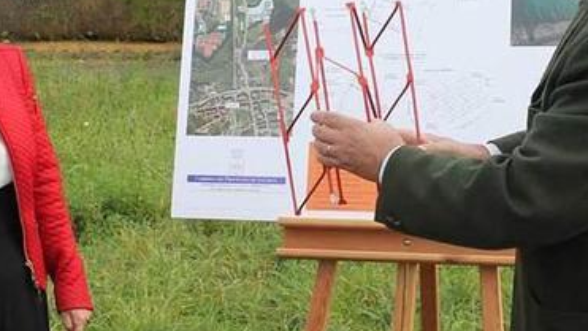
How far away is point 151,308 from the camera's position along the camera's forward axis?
5283 mm

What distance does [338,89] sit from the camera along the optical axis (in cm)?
357

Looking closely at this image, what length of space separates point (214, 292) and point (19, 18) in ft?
34.9

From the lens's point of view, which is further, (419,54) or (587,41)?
(419,54)

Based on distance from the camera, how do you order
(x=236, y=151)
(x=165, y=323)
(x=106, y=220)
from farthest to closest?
(x=106, y=220) → (x=165, y=323) → (x=236, y=151)

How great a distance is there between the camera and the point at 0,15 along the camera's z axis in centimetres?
1565

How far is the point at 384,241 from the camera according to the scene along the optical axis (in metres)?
3.39

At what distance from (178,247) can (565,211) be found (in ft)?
14.4

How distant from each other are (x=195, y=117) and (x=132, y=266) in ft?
7.72

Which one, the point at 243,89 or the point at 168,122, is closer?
the point at 243,89

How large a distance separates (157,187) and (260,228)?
87 centimetres

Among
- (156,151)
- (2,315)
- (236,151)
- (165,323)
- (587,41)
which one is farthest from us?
(156,151)

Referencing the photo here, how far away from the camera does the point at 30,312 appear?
3.02 metres

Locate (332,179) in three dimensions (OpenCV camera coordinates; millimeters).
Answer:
(103, 38, 3528)

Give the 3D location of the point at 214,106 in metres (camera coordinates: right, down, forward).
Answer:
(-0.23, -0.17, 3.79)

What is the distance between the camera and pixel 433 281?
11.7 ft

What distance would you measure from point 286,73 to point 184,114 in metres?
0.35

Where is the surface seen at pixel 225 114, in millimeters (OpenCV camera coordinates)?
(-195, -146, 3775)

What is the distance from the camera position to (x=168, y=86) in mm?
10501

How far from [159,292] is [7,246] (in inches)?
103

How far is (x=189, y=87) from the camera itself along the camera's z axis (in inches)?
151

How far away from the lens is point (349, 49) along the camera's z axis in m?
3.57

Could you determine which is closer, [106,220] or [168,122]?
[106,220]
